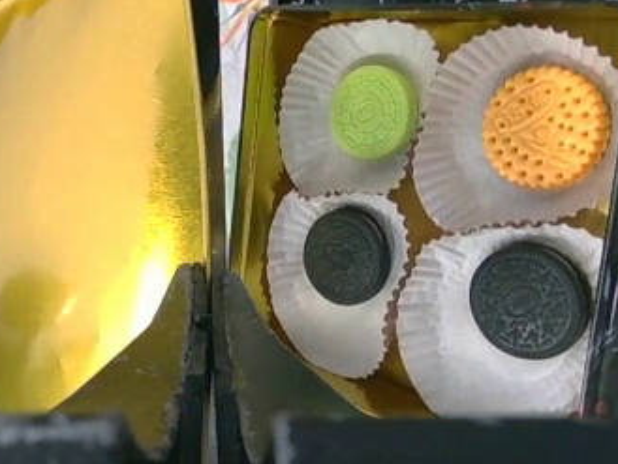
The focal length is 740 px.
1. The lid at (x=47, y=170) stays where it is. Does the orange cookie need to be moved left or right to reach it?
Left
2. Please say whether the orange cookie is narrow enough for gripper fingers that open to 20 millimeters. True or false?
False
